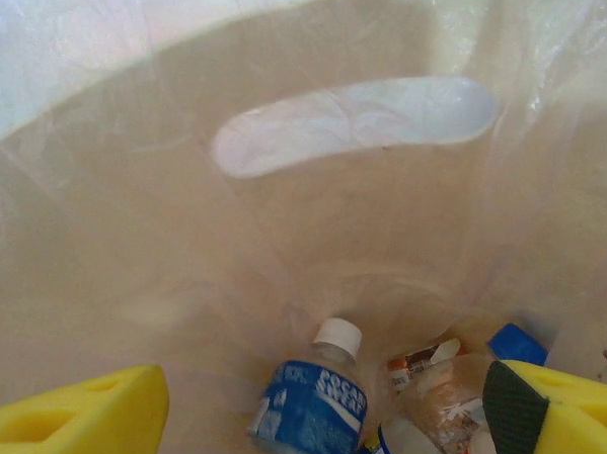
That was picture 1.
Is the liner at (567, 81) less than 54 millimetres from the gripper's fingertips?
no
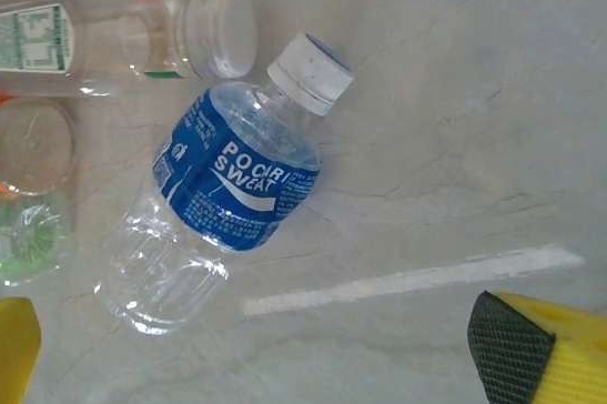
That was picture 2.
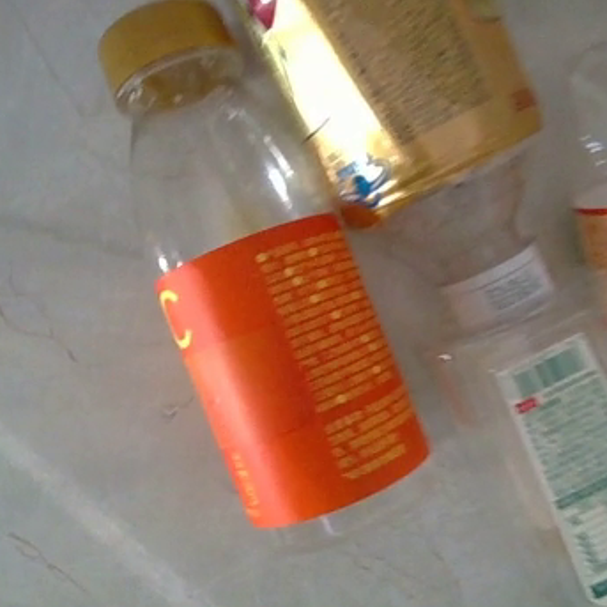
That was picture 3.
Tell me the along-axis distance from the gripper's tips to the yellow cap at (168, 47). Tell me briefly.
141 millimetres forward.
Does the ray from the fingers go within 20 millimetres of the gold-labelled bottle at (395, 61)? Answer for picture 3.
no
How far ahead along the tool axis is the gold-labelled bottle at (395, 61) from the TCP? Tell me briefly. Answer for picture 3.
Approximately 115 millimetres.
